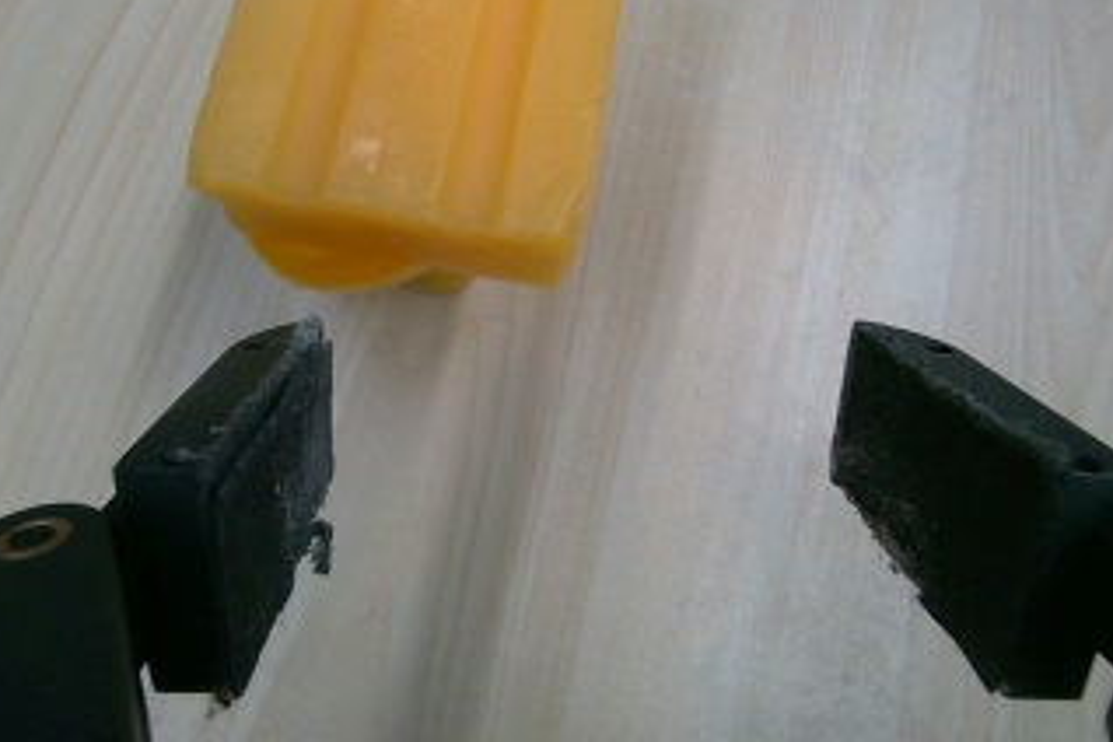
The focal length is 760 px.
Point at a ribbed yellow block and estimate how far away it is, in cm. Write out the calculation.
Pixel: (397, 138)
Opposite edges: (208, 96), (603, 96)
Apparent size = 603 - 208 = 395 px
Actual size ≈ 6.9 cm
Distance = focal length × actual size / apparent size = 760 × 6.9 / 395 = 13.3 cm
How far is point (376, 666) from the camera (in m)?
0.192
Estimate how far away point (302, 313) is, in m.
0.213
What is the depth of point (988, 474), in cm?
7.4
